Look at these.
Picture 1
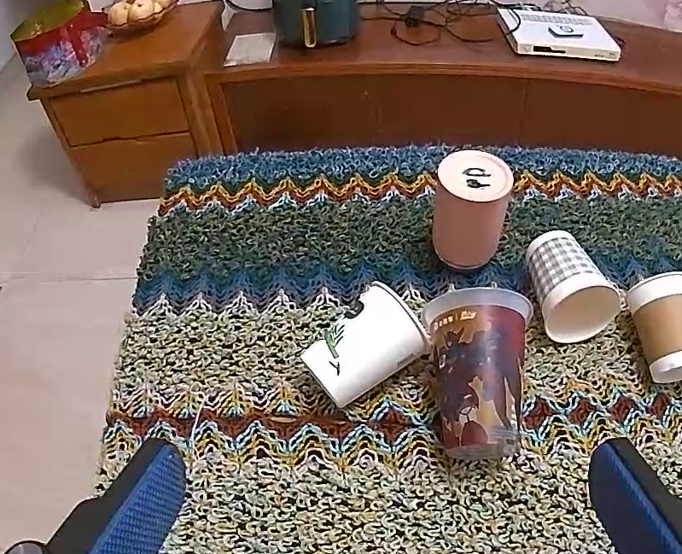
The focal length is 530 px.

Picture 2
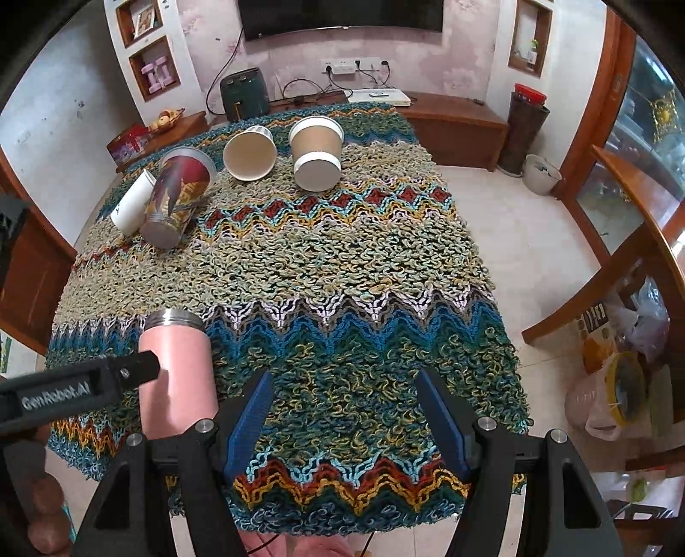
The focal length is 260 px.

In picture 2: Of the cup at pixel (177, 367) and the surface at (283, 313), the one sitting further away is the surface at (283, 313).
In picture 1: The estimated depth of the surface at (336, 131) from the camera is 147.7 centimeters.
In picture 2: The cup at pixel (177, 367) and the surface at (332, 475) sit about 13.4 centimeters from each other.
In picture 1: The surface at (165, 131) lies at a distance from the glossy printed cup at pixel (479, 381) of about 122.8 centimeters.
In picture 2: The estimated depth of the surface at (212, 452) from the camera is 6.1 centimeters.
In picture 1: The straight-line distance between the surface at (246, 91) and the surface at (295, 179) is 91.3 centimeters.
